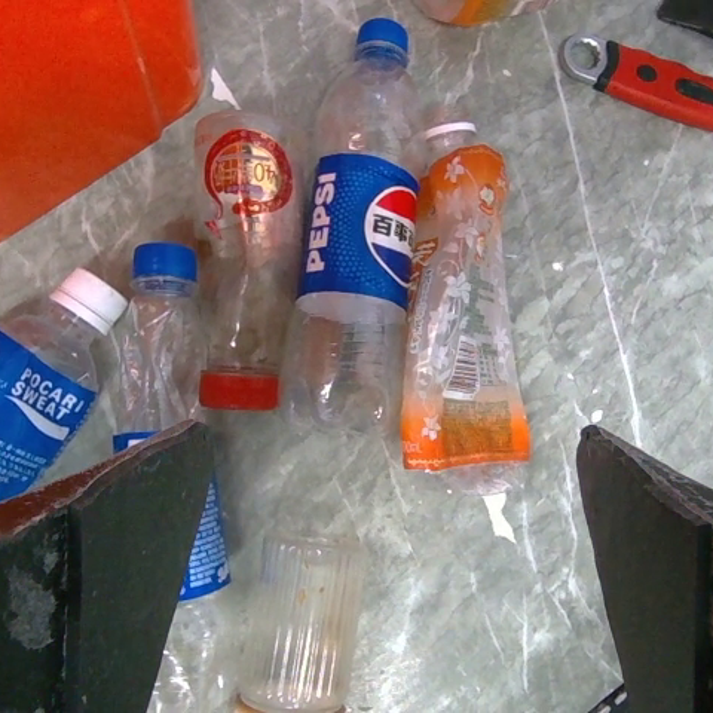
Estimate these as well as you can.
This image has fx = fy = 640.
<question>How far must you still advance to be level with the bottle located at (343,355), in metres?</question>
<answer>Something like 0.118 m.</answer>
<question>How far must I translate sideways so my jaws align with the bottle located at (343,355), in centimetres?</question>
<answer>3.1 cm to the left to line up with the bottle located at (343,355).</answer>
